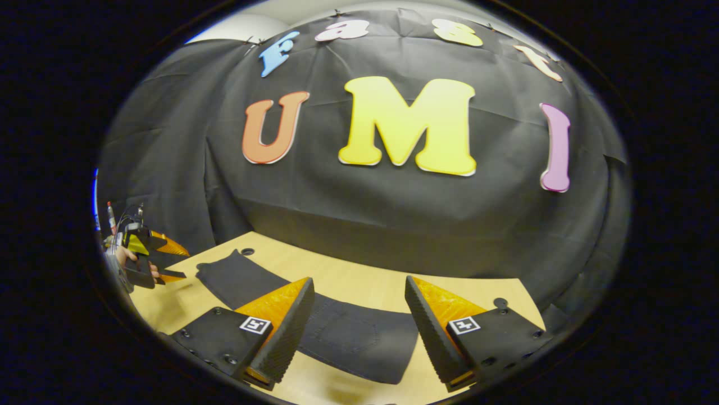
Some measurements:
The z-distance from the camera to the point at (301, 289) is 11.7 cm.
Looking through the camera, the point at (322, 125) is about 56.1 cm away.
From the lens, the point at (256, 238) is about 76.2 cm away.
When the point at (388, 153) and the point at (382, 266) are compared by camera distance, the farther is the point at (382, 266).
